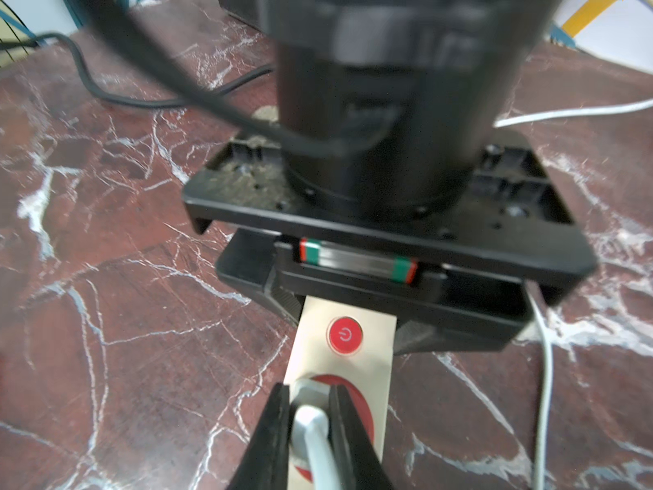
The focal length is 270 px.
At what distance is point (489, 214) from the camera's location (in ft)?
0.232

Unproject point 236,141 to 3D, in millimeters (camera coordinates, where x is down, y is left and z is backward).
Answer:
(-34, 32, -93)

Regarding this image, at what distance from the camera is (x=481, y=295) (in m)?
0.076

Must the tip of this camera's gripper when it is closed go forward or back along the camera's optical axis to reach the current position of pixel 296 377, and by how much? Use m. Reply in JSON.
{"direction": "forward", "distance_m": 0.027}

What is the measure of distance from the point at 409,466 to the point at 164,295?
0.161 metres

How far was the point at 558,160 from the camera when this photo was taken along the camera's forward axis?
0.751 feet

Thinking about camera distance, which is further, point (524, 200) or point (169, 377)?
point (169, 377)

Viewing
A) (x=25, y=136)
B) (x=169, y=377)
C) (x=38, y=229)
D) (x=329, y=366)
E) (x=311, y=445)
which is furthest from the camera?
(x=25, y=136)

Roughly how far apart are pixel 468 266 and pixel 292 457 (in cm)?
5.8

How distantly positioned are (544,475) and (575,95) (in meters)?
0.295

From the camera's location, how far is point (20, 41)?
0.307 meters

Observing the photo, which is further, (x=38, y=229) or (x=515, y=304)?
(x=38, y=229)

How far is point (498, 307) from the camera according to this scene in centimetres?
7.5

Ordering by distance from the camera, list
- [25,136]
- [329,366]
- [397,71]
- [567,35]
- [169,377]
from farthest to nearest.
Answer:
[567,35]
[25,136]
[169,377]
[329,366]
[397,71]

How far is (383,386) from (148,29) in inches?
17.29

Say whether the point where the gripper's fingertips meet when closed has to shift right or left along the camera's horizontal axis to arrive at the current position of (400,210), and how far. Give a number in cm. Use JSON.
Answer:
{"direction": "right", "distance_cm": 2.3}

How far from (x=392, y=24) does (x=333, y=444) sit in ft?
0.265

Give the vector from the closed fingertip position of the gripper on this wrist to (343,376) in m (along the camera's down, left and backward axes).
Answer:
(0.005, -0.013, -0.028)

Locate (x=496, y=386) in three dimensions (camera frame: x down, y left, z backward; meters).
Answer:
(0.069, -0.088, -0.151)

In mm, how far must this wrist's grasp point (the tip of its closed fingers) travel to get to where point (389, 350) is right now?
49

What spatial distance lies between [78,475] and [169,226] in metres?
0.134

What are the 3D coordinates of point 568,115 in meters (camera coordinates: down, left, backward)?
(-0.106, -0.211, -0.254)

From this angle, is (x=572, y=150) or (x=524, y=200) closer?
(x=524, y=200)

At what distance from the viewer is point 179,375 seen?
0.481 feet

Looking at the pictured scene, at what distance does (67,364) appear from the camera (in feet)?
0.482

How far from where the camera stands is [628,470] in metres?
0.137

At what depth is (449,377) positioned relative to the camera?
0.152 metres
